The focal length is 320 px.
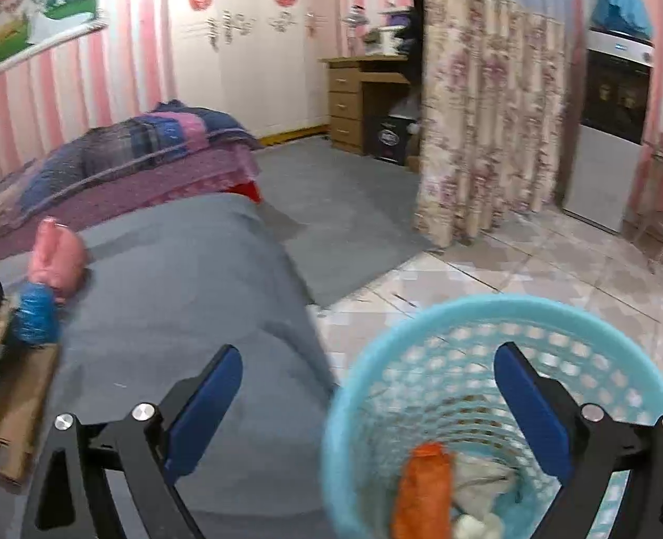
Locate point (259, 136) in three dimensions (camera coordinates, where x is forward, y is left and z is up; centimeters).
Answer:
(261.9, 65.6, 115.4)

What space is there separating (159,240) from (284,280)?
17.7cm

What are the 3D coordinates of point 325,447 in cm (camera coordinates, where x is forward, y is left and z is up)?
(16.0, 0.6, -9.9)

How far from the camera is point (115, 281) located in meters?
0.311

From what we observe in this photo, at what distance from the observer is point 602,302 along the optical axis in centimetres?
84.1

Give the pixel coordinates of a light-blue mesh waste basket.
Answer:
(476, 323)

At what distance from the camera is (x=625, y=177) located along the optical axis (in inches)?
39.97

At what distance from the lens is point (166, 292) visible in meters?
0.292

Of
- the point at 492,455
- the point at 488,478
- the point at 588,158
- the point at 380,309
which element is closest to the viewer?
the point at 488,478

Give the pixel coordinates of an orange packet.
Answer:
(423, 501)

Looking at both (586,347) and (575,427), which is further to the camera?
(586,347)

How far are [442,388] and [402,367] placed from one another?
77 mm

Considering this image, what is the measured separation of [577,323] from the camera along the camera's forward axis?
210 millimetres

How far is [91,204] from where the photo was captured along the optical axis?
94.6cm

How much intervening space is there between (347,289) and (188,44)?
2.289 m

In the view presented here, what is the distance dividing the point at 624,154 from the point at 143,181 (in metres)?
2.098

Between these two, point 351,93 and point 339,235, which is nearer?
point 339,235

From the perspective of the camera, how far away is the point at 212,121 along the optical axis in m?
1.149

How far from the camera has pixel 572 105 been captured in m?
1.191
